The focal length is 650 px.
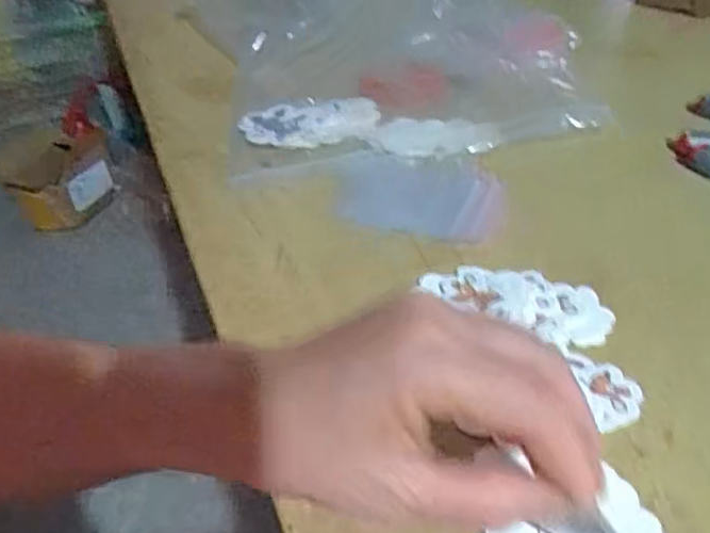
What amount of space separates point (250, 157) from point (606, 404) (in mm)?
330

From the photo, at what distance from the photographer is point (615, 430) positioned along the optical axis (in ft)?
0.979

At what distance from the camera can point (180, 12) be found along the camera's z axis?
75.1 centimetres

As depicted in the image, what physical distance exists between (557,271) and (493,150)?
0.140m

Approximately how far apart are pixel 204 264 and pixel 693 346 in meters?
0.292

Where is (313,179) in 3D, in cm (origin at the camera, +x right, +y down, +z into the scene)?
(-3.1, -6.5, 48.8)

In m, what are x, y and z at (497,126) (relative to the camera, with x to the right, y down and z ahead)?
(0.112, -0.110, 0.505)

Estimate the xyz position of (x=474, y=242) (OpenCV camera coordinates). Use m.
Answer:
(0.077, -0.015, 0.415)

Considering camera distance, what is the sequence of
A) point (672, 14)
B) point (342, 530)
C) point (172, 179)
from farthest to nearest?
point (672, 14), point (172, 179), point (342, 530)

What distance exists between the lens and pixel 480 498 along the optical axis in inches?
8.04

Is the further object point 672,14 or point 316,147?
point 672,14

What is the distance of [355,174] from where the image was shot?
48.3 cm

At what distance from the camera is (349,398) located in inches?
8.12

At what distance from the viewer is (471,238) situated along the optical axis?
41.8 centimetres

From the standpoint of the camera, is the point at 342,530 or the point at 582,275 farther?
the point at 582,275

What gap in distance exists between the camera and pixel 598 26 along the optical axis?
2.457 ft

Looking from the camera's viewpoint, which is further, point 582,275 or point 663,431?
point 582,275

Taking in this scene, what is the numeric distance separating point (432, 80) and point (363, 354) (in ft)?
1.452

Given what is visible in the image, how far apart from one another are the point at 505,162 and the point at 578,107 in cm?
7.7

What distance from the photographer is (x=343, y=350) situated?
217 millimetres

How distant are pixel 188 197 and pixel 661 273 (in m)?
0.328

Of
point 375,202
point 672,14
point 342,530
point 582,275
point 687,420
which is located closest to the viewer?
point 342,530

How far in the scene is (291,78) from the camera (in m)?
0.643
